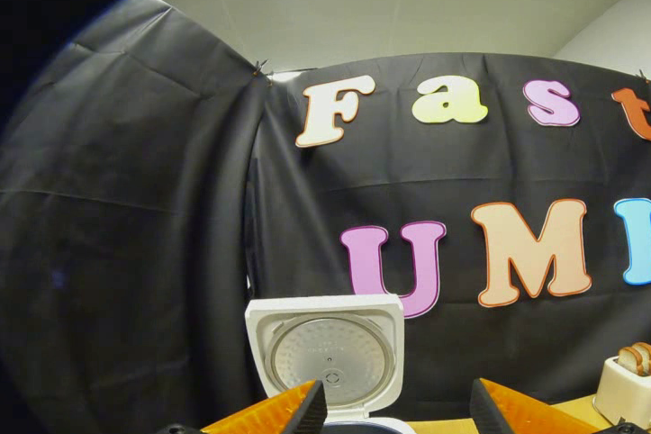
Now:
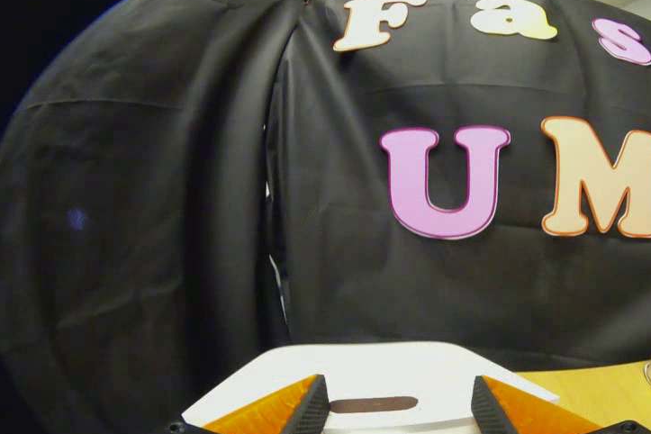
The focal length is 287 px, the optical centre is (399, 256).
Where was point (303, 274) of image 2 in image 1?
hidden
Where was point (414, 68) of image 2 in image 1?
[364, 168]
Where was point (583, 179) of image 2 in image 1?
[510, 256]
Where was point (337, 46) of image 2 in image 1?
[298, 142]
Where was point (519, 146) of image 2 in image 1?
[454, 235]
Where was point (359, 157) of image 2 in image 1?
[324, 253]
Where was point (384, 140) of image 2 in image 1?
[343, 236]
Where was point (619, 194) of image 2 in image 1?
[546, 262]
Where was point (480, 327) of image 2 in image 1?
[440, 387]
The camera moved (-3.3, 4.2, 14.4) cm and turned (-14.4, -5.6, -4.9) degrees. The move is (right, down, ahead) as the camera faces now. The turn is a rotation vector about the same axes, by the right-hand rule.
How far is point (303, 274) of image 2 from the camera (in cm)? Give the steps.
Match in image 1: hidden, so can't triangulate
Estimated depth ≈ 71.7 cm
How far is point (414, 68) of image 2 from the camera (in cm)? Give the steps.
Match in image 1: (364, 168)
Lens distortion: too large to triangulate
Estimated depth ≈ 57.0 cm
